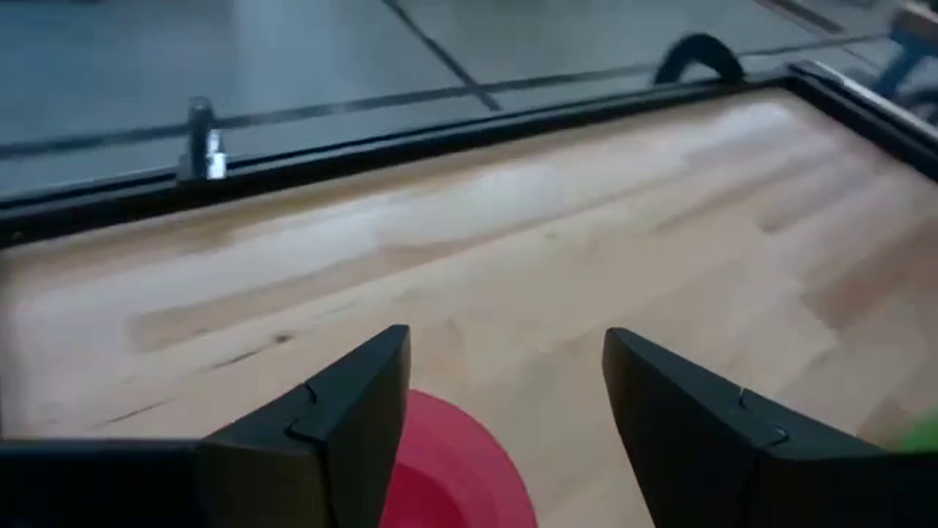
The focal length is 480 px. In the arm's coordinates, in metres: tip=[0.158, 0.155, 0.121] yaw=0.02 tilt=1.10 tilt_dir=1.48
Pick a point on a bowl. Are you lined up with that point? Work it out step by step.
Bowl: pixel (447, 470)
Where the gripper would land if lowered vertically: (431, 520)
Offset right in the picture: about 0.006 m
Offset up in the picture: about 0.021 m
Picture right, in the arm's axes = (cos(yaw), sin(yaw)) = (cos(0.02), sin(0.02)) = (1.000, 0.020)
Picture up, in the arm's axes = (-sin(yaw), cos(yaw)) = (-0.020, 1.000)
Move = offset right * picture right + offset up * picture up = 0.006 * (1.000, 0.020) + 0.021 * (-0.020, 1.000) = (0.006, 0.021) m
Goal = tip + move = (0.158, 0.155) + (0.006, 0.021) = (0.164, 0.176) m
Distance to move = sqrt(0.006^2 + 0.021^2) = 0.022 m
Lined up (within 0.02 m)? 0.022 >= 0.02, so no
